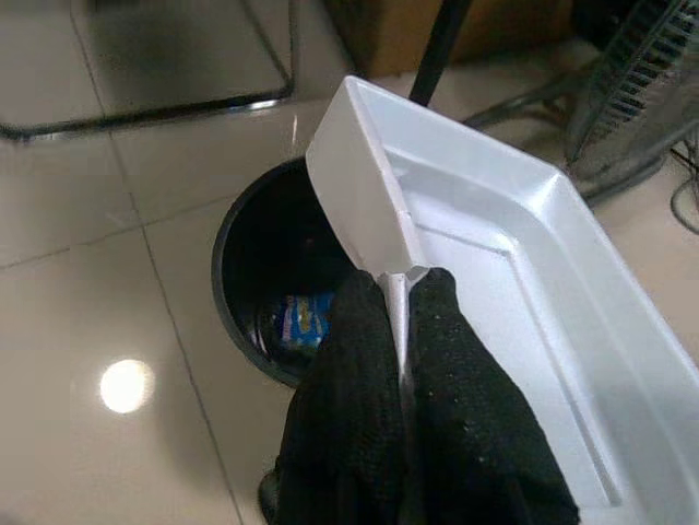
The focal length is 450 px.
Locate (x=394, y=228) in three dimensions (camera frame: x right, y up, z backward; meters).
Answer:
(0.010, 0.008, -0.100)

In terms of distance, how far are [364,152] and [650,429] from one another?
0.137 meters

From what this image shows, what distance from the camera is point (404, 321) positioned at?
0.079 metres

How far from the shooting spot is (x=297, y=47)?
0.822 metres

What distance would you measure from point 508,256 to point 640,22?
1.307ft

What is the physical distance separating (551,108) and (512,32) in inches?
6.67

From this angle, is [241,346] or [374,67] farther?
[374,67]

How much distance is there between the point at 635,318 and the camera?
16.8 cm

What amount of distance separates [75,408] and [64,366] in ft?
0.206

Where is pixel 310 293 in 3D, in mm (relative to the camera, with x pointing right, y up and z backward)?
(-65, -47, -679)

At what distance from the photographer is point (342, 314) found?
3.10 inches

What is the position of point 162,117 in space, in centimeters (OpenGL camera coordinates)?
(-34.2, 26.0, -78.5)

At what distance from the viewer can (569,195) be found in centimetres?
19.5

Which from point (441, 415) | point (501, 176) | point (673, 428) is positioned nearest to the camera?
point (441, 415)

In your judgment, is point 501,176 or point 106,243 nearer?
point 501,176

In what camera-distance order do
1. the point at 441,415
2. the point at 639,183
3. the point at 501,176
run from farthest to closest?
the point at 639,183
the point at 501,176
the point at 441,415

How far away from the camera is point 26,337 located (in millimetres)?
643

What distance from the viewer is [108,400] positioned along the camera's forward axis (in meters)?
0.630

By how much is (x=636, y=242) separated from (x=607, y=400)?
0.820 m

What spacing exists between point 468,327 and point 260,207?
42.6cm

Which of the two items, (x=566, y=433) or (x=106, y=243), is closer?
(x=566, y=433)

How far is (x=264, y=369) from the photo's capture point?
40.1cm

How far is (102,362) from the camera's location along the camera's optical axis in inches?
25.43
